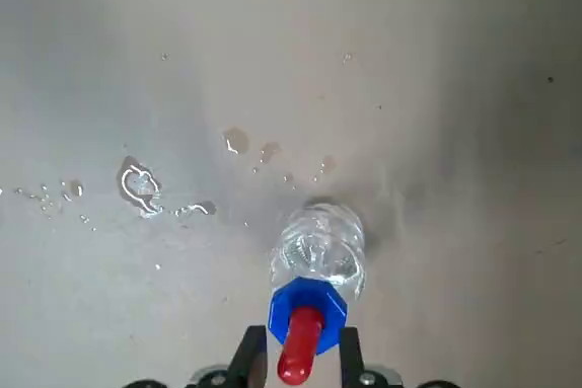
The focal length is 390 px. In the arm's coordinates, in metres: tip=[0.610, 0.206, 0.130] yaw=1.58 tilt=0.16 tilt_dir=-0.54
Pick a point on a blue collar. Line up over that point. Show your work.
Blue collar: pixel (331, 305)
Where the gripper would land: (304, 345)
Offset right in the picture: about 0.010 m
Offset up in the picture: about 0.007 m
Picture right, in the arm's axes = (cos(yaw), sin(yaw)) = (cos(1.58), sin(1.58)) = (-0.009, 1.000)
Picture up, in the arm's axes = (-sin(yaw), cos(yaw)) = (-1.000, -0.009)
Move = offset right * picture right + offset up * picture up = 0.010 * (-0.009, 1.000) + 0.007 * (-1.000, -0.009) = (-0.007, 0.010) m
New position = tip + move = (0.610, 0.206) + (-0.007, 0.010) = (0.603, 0.216) m
Distance to move = sqrt((-0.007)^2 + 0.010^2) = 0.012 m
Lined up already (within 0.02 m)? 0.012 < 0.02, so yes
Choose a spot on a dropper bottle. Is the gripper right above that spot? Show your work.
Dropper bottle: pixel (319, 247)
Where the gripper would land: (304, 345)
Offset right in the picture: about 0.000 m
Offset up in the picture: about 0.019 m
Picture right, in the arm's axes = (cos(yaw), sin(yaw)) = (cos(1.58), sin(1.58)) = (-0.009, 1.000)
Picture up, in the arm's axes = (-sin(yaw), cos(yaw)) = (-1.000, -0.009)
Move = offset right * picture right + offset up * picture up = 0.000 * (-0.009, 1.000) + 0.019 * (-1.000, -0.009) = (-0.019, 0.000) m
New position = tip + move = (0.610, 0.206) + (-0.019, 0.000) = (0.591, 0.206) m
Distance to move = sqrt((-0.019)^2 + 0.000^2) = 0.019 m
Lined up (within 0.02 m)? 0.019 < 0.02, so yes
